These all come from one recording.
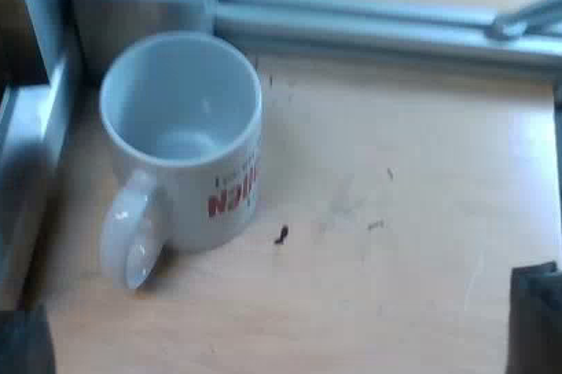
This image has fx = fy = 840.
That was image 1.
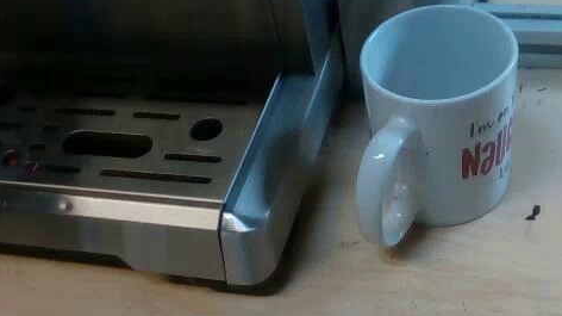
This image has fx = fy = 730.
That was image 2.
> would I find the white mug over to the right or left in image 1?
left
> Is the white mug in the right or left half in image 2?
right
